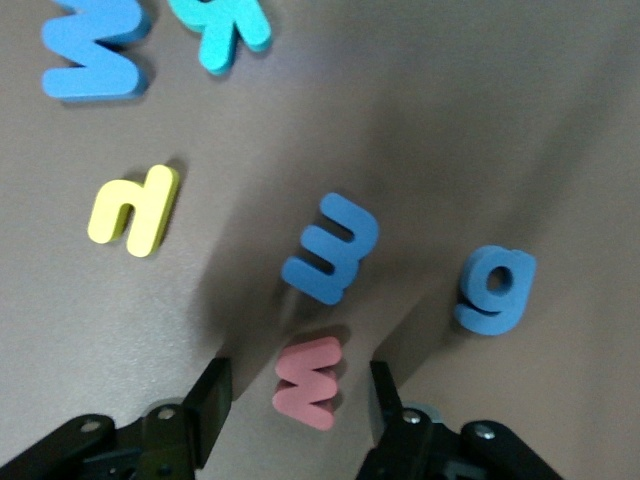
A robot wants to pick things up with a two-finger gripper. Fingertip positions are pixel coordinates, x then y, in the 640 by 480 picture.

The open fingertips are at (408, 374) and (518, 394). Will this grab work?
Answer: No

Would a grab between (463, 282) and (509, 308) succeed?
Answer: No

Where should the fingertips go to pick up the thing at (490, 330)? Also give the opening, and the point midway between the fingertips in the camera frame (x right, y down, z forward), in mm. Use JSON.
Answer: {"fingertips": [[433, 277], [548, 299]], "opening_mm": 46, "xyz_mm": [64, 17, 147]}

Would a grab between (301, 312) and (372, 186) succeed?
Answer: Yes

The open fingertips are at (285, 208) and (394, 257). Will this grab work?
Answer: Yes

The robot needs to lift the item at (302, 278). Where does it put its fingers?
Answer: [[277, 216], [385, 280]]

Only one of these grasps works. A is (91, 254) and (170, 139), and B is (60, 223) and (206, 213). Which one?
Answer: A

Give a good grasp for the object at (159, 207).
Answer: [[41, 175], [231, 231]]

